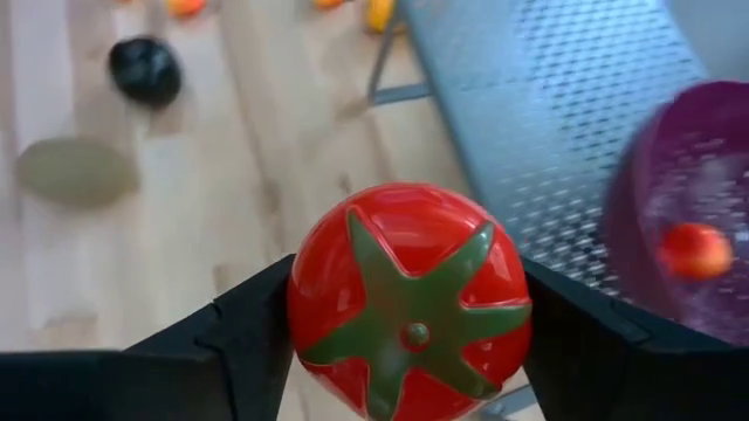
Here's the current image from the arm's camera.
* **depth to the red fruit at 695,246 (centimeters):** 19.0
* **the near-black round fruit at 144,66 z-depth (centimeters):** 31.2
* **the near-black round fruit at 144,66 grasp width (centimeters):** 5.2
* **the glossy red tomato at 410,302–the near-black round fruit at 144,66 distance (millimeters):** 337
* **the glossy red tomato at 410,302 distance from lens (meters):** 0.074
